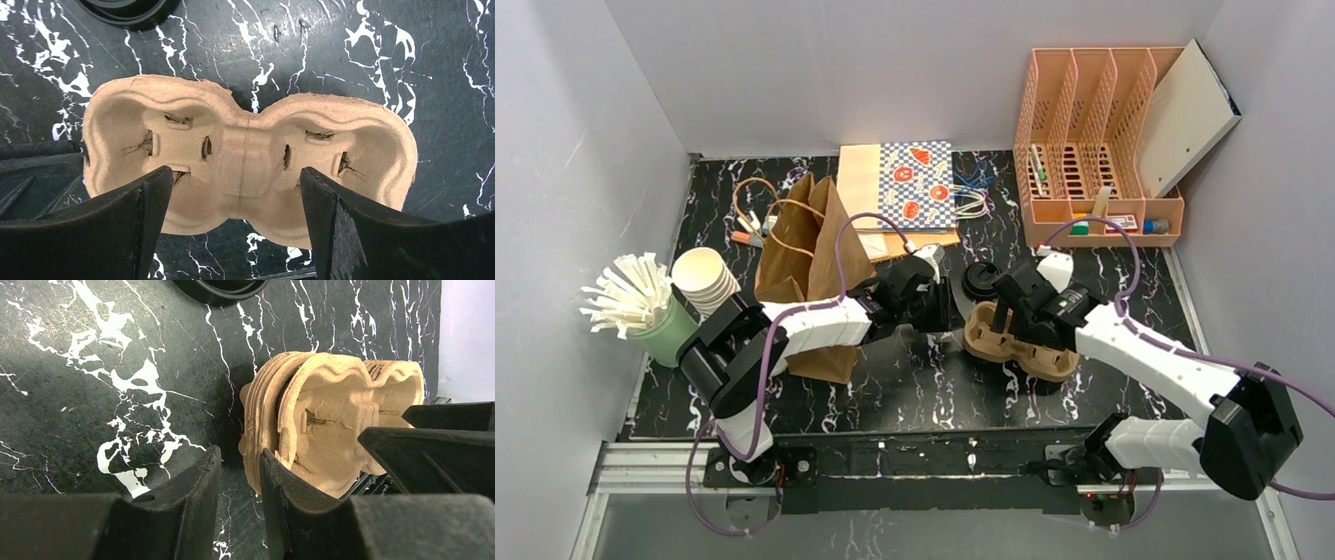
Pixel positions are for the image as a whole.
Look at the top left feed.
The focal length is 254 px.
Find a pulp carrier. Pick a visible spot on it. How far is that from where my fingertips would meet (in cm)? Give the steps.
Where the fingertips would meet: at (234, 172), depth ≈ 14.9 cm
Pulp carrier: at (251, 146), depth ≈ 16.1 cm
Ahead = object depth - fingertip depth = 16.1 - 14.9 = 1.2 cm
Right of the fingertips ≈ 1.0 cm
Down from the fingertips ≈ -1.5 cm
Distance = √(ahead² + right² + down²) = √(1.2² + 1.0² + (-1.5)²) = 2.2 cm
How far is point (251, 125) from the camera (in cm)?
15.7
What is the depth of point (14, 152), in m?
0.165
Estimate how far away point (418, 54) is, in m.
0.200
